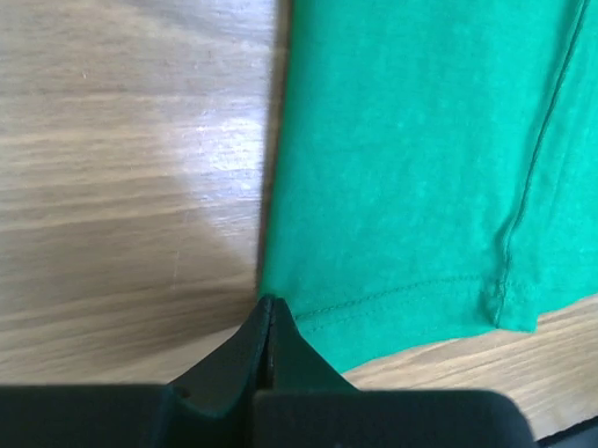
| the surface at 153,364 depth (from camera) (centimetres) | 14.2 |
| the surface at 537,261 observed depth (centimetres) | 20.0 |
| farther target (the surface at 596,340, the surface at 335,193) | surface at 596,340 |
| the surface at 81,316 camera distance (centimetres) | 12.5 |
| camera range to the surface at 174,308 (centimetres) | 13.6 |
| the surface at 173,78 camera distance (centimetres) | 11.1 |
